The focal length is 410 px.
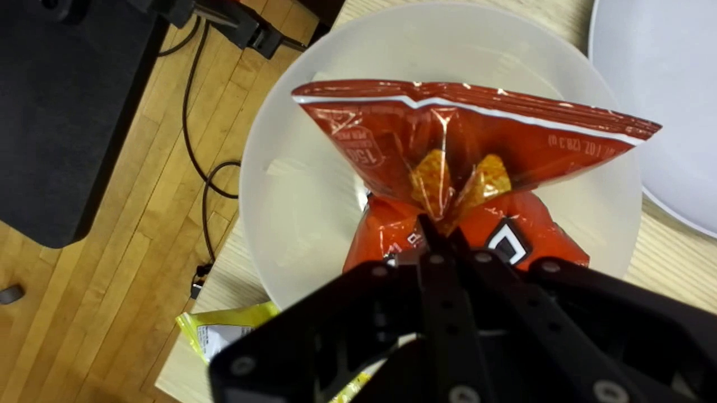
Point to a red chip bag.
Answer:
[476,132]

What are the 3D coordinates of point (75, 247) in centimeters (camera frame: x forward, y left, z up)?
(120.8, 84.1, -13.5)

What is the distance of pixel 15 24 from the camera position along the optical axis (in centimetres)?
25.6

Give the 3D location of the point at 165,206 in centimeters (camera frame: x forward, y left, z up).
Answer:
(113.8, 54.2, -1.6)

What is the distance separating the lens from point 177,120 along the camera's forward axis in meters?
1.08

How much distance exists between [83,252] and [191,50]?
0.68m

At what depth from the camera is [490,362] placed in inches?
3.45

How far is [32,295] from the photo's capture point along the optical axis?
4.152ft

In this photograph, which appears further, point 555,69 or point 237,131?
point 237,131

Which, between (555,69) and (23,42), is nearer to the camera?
(555,69)

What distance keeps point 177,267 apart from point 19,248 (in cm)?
51.6

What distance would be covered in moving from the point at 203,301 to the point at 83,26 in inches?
8.30

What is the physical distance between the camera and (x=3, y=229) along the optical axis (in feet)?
4.06

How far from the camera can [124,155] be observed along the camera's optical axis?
44.39 inches

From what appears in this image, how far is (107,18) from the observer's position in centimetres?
24.6

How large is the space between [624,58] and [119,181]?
1.22 m

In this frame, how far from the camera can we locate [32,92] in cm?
26.4

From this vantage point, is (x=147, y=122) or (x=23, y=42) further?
(x=147, y=122)
